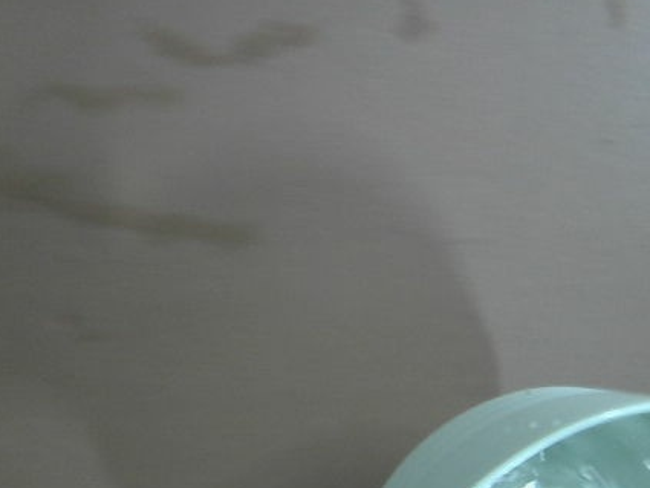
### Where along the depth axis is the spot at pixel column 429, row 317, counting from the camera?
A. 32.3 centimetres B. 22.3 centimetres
B. 22.3 centimetres

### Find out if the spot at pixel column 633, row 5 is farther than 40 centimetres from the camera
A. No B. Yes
A. No

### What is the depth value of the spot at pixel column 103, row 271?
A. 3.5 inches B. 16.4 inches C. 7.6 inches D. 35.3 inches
C. 7.6 inches

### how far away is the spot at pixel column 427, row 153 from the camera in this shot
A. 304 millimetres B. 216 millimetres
B. 216 millimetres

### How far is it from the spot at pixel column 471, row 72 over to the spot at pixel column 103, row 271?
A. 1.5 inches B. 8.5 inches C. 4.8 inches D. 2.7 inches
C. 4.8 inches

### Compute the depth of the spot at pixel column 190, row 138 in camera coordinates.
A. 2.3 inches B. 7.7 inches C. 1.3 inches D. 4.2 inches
B. 7.7 inches

